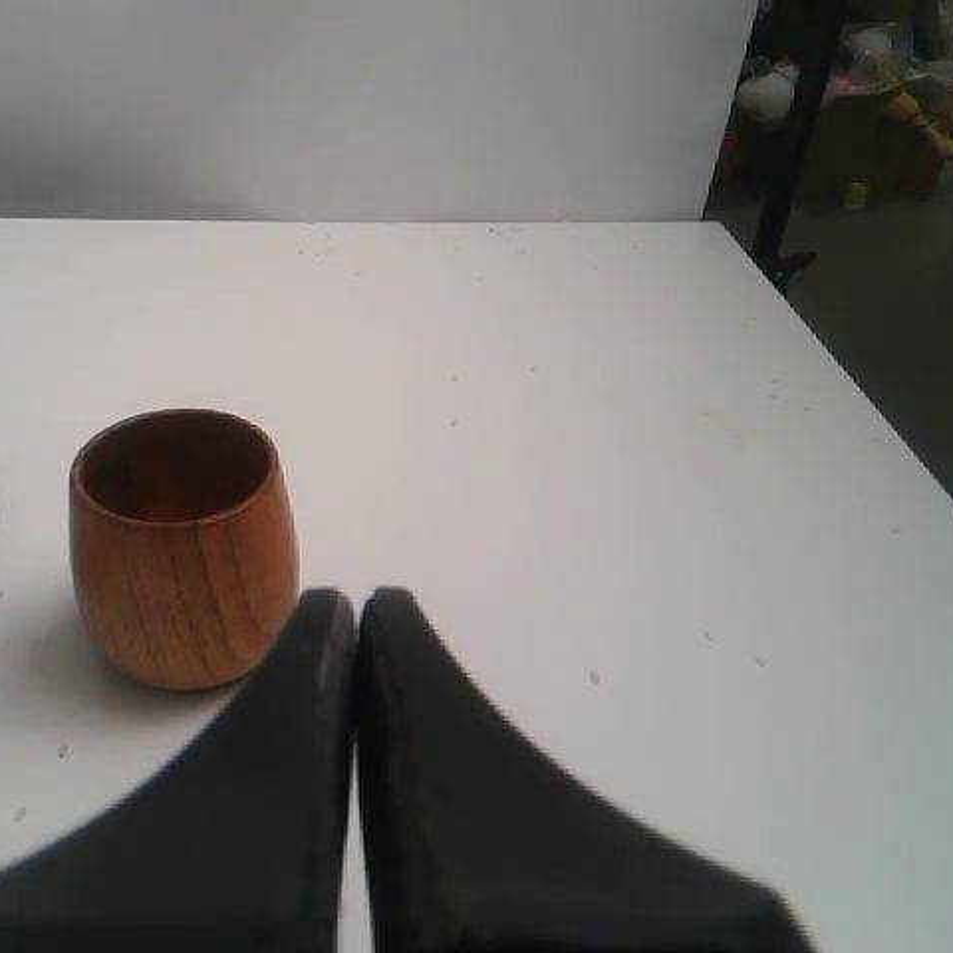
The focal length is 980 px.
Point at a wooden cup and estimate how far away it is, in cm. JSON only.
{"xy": [181, 531], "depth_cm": 30.0}
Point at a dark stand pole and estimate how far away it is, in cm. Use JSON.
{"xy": [813, 74], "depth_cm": 69.1}
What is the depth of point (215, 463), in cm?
36.2
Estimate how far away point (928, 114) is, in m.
3.354
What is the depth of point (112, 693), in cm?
34.2
